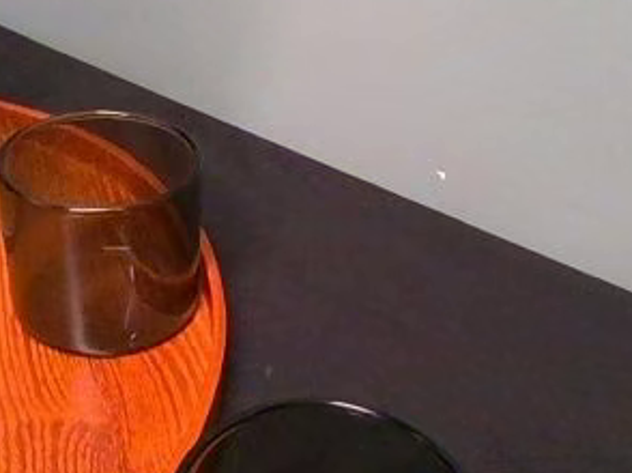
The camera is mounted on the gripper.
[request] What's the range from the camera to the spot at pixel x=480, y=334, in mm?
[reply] 323 mm
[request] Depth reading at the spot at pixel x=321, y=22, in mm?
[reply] 401 mm
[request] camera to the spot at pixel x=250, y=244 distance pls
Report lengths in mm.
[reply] 359 mm
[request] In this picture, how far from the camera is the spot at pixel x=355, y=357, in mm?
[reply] 304 mm
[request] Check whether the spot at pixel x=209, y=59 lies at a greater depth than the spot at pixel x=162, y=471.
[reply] yes
